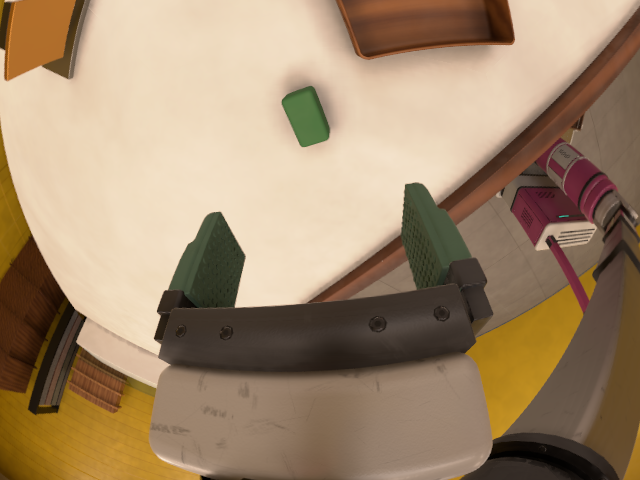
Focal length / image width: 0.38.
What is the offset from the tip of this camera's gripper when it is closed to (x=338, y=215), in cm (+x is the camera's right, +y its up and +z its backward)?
(3.4, 3.3, -28.8)

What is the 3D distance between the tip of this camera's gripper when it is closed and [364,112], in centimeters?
23.4

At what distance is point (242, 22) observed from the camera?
0.677ft

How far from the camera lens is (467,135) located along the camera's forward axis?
292mm

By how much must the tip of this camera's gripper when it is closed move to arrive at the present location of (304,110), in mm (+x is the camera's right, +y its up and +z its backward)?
(-15, 142, -127)

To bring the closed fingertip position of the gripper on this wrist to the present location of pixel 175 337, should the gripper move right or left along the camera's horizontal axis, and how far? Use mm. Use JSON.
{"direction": "left", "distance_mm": 44}

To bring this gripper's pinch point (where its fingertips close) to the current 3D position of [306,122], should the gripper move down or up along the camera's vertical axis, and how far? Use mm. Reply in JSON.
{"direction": "up", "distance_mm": 131}

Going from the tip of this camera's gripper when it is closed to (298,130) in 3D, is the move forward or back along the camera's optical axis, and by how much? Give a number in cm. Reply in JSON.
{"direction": "forward", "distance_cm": 14.6}

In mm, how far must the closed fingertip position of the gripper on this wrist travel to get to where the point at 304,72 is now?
237

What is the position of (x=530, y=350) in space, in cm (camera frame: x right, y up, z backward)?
(305.7, -160.5, -237.8)

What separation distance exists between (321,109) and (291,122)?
42 millimetres

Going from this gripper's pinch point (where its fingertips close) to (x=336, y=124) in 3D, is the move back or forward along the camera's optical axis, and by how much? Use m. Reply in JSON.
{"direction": "forward", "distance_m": 0.175}

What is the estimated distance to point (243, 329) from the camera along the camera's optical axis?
0.065 meters

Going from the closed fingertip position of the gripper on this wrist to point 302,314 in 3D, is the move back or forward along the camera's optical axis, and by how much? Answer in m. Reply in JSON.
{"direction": "back", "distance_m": 0.065}

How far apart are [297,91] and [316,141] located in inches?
2.68

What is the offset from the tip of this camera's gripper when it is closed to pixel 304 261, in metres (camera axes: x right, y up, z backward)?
(-0.030, -0.054, -0.381)

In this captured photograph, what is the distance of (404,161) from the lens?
336 mm

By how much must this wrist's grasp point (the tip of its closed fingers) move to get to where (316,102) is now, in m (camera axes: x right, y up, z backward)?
(-0.001, 0.151, -0.124)

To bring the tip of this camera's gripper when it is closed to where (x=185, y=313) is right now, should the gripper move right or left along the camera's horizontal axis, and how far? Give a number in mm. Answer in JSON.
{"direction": "left", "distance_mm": 43}
